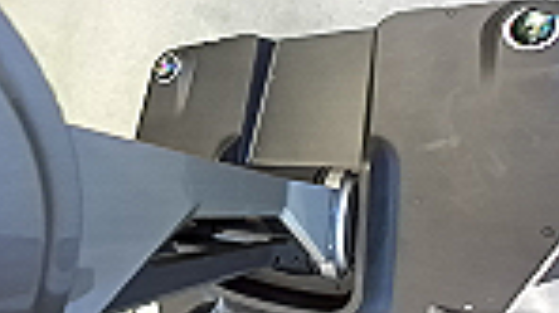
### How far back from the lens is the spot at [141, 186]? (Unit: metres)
0.144

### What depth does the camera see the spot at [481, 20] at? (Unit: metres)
0.417

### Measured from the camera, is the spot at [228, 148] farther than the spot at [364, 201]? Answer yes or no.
yes

